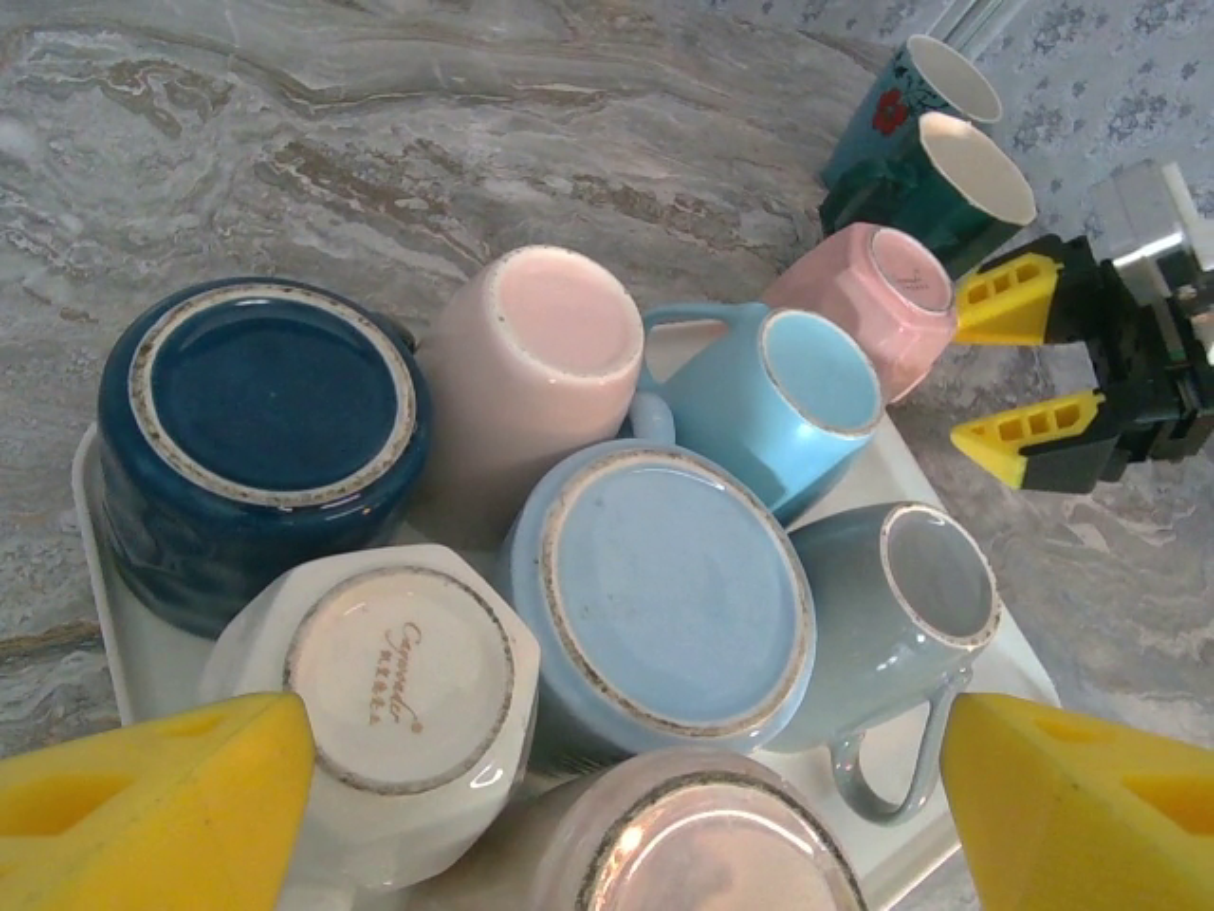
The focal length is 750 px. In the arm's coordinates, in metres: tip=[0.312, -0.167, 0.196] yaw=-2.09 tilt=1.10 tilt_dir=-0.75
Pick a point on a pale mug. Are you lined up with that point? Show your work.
Pale mug: pixel (551, 350)
Spot straight below the gripper: (478, 818)
Error right in the image ~ 0.008 m
Error up in the image ~ 0.128 m
Image right, in the arm's axes = (cos(yaw), sin(yaw)) = (cos(-2.09), sin(-2.09)) = (-0.496, -0.868)
Image up, in the arm's axes = (-sin(yaw), cos(yaw)) = (0.868, -0.496)
Move = error right * image right + error up * image up = 0.008 * (-0.496, -0.868) + 0.128 * (0.868, -0.496) = (0.107, -0.070) m
Goal = tip + move = (0.312, -0.167) + (0.107, -0.070) = (0.419, -0.237) m
Length of the move = sqrt(0.107**2 + (-0.070)**2) = 0.128 m
Lined up (within 0.02 m)? 0.128 >= 0.02, so no
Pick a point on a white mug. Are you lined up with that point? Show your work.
White mug: pixel (389, 674)
Spot straight below the gripper: (478, 818)
Error right in the image ~ -0.022 m
Error up in the image ~ 0.024 m
Image right, in the arm's axes = (cos(yaw), sin(yaw)) = (cos(-2.09), sin(-2.09)) = (-0.496, -0.868)
Image up, in the arm's axes = (-sin(yaw), cos(yaw)) = (0.868, -0.496)
Move = error right * image right + error up * image up = -0.022 * (-0.496, -0.868) + 0.024 * (0.868, -0.496) = (0.032, 0.007) m
Goal = tip + move = (0.312, -0.167) + (0.032, 0.007) = (0.344, -0.160) m
Length of the move = sqrt(0.032**2 + 0.007**2) = 0.033 m
Lined up (within 0.02 m)? 0.033 >= 0.02, so no
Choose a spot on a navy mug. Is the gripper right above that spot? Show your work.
Navy mug: pixel (257, 407)
Spot straight below the gripper: (478, 818)
Error right in the image ~ -0.065 m
Error up in the image ~ 0.095 m
Image right, in the arm's axes = (cos(yaw), sin(yaw)) = (cos(-2.09), sin(-2.09)) = (-0.496, -0.868)
Image up, in the arm's axes = (-sin(yaw), cos(yaw)) = (0.868, -0.496)
Move = error right * image right + error up * image up = -0.065 * (-0.496, -0.868) + 0.095 * (0.868, -0.496) = (0.115, 0.009) m
Goal = tip + move = (0.312, -0.167) + (0.115, 0.009) = (0.427, -0.158) m
Length of the move = sqrt(0.115**2 + 0.009**2) = 0.115 m
Lined up (within 0.02 m)? 0.115 >= 0.02, so no
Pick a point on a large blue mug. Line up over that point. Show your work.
Large blue mug: pixel (653, 587)
Spot straight below the gripper: (478, 818)
Error right in the image ~ 0.051 m
Error up in the image ~ 0.068 m
Image right, in the arm's axes = (cos(yaw), sin(yaw)) = (cos(-2.09), sin(-2.09)) = (-0.496, -0.868)
Image up, in the arm's axes = (-sin(yaw), cos(yaw)) = (0.868, -0.496)
Move = error right * image right + error up * image up = 0.051 * (-0.496, -0.868) + 0.068 * (0.868, -0.496) = (0.034, -0.078) m
Goal = tip + move = (0.312, -0.167) + (0.034, -0.078) = (0.346, -0.245) m
Length of the move = sqrt(0.034**2 + (-0.078)**2) = 0.085 m
Lined up before the move (within 0.02 m)? 0.085 >= 0.02, so no
